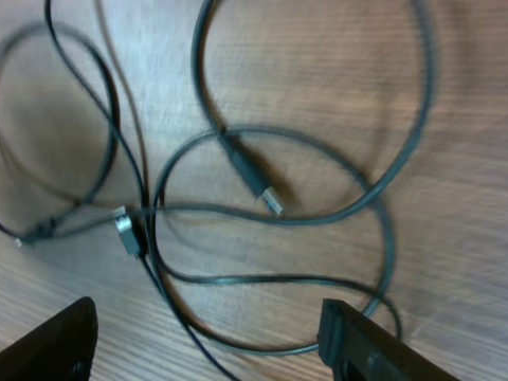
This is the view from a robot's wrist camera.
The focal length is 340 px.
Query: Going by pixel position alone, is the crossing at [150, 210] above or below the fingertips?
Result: above
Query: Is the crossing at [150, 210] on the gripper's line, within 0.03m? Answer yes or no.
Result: no
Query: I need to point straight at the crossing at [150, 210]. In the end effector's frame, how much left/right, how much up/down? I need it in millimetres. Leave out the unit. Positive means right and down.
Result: [-40, 30]
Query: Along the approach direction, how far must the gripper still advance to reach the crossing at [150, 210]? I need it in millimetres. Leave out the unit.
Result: 118
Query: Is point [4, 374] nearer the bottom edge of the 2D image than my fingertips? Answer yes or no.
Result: yes
